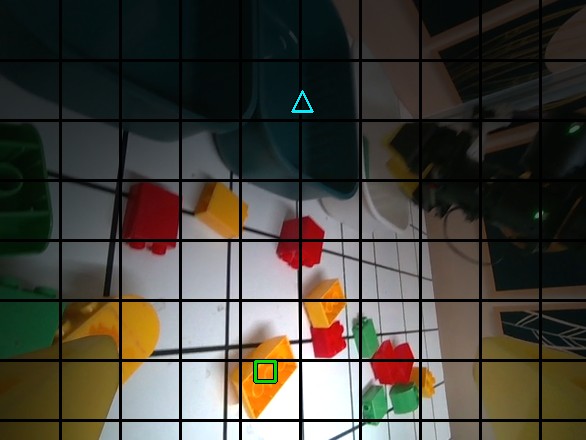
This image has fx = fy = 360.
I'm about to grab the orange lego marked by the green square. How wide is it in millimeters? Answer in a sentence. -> A gripper closing on the orange lego marked by the green square needs an opening of about 38 mm.
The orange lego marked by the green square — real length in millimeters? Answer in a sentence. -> The longest measurement of the orange lego marked by the green square is around 65 mm.
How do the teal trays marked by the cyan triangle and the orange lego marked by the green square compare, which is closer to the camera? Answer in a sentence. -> Of the teal trays marked by the cyan triangle and the orange lego marked by the green square, the camera is closer to the orange lego.
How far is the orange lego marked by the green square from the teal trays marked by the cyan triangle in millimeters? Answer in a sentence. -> The segment joining the orange lego marked by the green square and the teal trays marked by the cyan triangle has a length of 306 mm.
